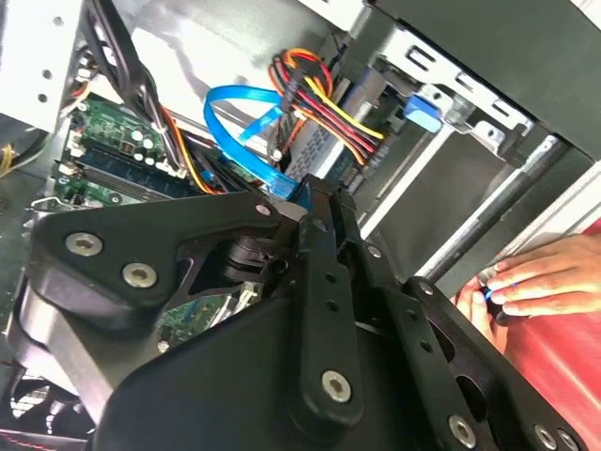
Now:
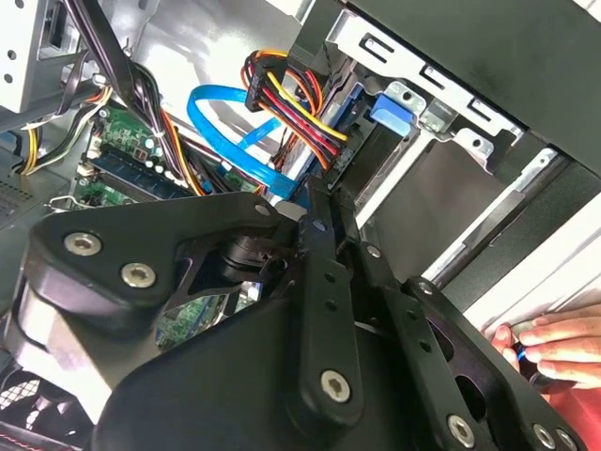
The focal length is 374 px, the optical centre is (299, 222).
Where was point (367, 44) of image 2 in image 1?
[412, 55]
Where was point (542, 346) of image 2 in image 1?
[506, 289]
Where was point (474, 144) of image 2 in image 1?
[489, 134]
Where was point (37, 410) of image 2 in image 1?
[51, 414]
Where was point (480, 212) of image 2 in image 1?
[491, 192]
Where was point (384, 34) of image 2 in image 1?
[428, 46]
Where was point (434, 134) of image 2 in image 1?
[454, 127]
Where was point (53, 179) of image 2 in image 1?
[28, 180]
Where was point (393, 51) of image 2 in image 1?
[435, 60]
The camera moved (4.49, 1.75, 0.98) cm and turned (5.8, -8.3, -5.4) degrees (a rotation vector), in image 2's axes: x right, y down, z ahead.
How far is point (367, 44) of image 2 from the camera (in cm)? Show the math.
Match in image 1: (412, 55)
Lens distortion: small
Without the rotation = (412, 55) rotated by (-5.8, 8.3, 5.4) degrees = (483, 104)
Shift in x = 483 - 367 = 116 px
Pixels from centre = 483 - 299 = 184 px
Depth = (focal length · move right - pixels from centre · move ahead) / shift = (374 · 4.49 - 184 · 0.98) / 116 = (1679.26 - 180.32) / 116 = 1498.94 / 116 = 12.9 cm
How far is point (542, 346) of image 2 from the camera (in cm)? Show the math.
Match in image 1: (506, 289)
Lens distortion: small
Without the rotation = (506, 289) rotated by (-5.8, 8.3, 5.4) degrees = (580, 362)
Shift in x = 580 - 542 = 38 px
Pixels from centre = 580 - 299 = 281 px
Depth = (focal length · move right - pixels from centre · move ahead) / shift = (374 · 4.49 - 281 · 0.98) / 38 = (1679.26 - 275.38) / 38 = 1403.88 / 38 = 36.9 cm
